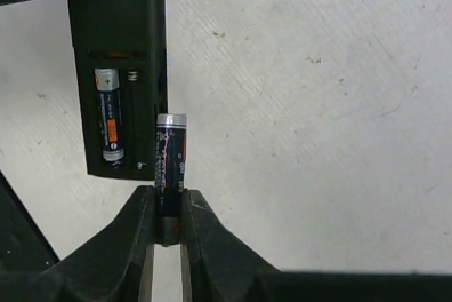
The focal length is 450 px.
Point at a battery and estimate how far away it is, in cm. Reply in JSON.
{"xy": [107, 77], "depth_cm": 18.7}
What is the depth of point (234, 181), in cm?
36.3
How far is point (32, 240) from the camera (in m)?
0.379
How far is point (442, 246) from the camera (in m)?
0.348
